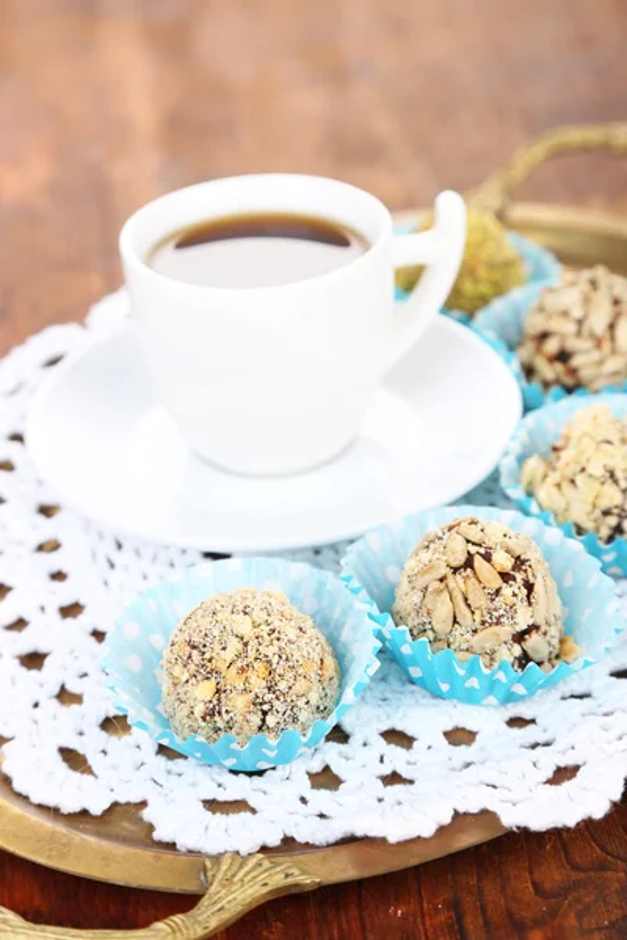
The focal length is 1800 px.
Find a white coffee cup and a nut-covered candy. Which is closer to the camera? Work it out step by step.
White coffee cup: at (286, 331), depth: about 42.9 cm
Nut-covered candy: at (248, 668), depth: about 38.2 cm
Depths: 38.2 < 42.9
Closer: nut-covered candy
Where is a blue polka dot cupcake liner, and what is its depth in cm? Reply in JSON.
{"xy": [226, 577], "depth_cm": 41.5}
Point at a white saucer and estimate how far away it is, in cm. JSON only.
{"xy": [271, 514], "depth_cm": 44.5}
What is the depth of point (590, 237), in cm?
56.5
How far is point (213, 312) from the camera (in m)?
0.425
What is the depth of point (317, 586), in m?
0.412
